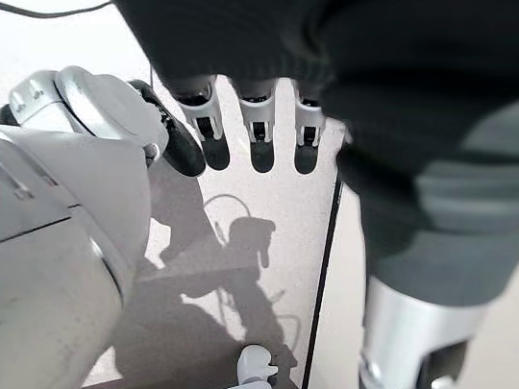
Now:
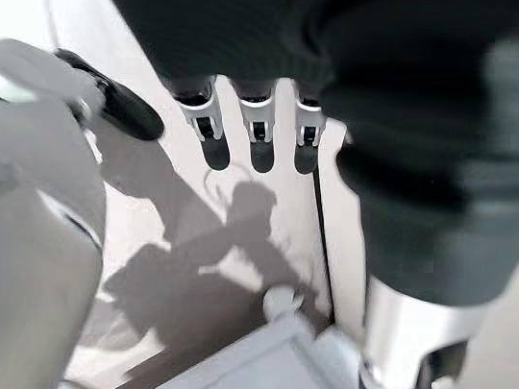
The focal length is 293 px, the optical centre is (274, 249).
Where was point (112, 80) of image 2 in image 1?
[175, 121]
